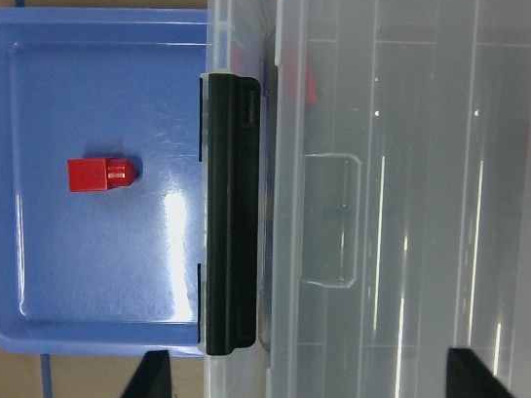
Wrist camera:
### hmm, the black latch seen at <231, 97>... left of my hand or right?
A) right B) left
B

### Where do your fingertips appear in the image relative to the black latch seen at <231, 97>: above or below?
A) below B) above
A

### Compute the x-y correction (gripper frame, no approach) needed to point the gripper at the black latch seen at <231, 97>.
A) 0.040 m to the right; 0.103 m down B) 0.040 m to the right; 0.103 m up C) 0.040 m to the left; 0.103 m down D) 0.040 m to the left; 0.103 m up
D

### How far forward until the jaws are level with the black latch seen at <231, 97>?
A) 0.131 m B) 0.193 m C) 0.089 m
A

